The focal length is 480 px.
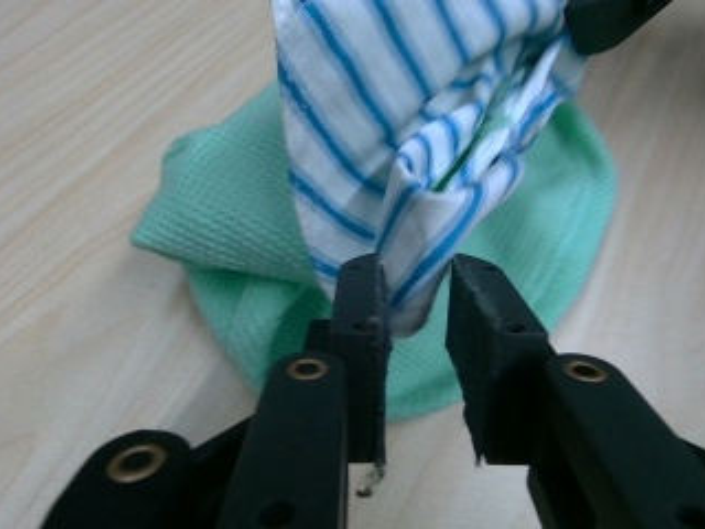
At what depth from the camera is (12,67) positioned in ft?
0.65

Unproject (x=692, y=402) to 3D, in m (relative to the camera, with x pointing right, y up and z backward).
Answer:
(0.117, -0.048, -0.158)

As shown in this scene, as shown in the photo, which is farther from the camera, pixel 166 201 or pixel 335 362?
pixel 166 201

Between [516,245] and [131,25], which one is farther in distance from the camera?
[131,25]

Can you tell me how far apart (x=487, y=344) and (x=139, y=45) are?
8.09 inches

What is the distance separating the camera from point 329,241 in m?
0.11

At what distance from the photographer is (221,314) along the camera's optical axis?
6.04 inches

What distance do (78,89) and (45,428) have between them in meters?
0.13

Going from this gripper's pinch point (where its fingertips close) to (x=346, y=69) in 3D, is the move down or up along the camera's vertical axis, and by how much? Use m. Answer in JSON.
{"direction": "up", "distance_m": 0.044}

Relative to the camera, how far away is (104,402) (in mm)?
144

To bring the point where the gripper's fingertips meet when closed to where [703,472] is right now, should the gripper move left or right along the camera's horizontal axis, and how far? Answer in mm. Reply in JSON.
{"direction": "right", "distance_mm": 23}

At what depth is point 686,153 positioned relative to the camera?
21.0 centimetres

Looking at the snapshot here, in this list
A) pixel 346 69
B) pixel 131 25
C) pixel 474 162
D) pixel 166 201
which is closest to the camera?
pixel 346 69

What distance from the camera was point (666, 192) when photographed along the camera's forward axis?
7.83 inches

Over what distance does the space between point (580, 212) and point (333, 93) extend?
0.458ft

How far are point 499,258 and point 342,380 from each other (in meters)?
0.12

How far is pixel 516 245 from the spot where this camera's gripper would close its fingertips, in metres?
0.08

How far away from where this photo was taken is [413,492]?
0.14 metres

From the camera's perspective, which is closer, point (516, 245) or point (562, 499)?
point (562, 499)

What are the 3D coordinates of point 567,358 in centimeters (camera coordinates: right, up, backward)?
(3.3, -1.4, -7.1)

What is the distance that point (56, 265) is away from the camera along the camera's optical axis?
16.1 cm

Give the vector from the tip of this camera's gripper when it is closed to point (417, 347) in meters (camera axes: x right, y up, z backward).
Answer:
(0.007, -0.020, -0.046)

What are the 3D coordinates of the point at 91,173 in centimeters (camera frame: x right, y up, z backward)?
(-9.5, 3.3, -17.8)

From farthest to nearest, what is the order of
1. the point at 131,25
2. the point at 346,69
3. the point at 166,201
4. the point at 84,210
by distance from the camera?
the point at 131,25 > the point at 84,210 > the point at 166,201 > the point at 346,69

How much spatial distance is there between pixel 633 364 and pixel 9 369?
201 mm

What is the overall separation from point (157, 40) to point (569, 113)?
182mm

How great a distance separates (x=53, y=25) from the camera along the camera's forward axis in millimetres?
210
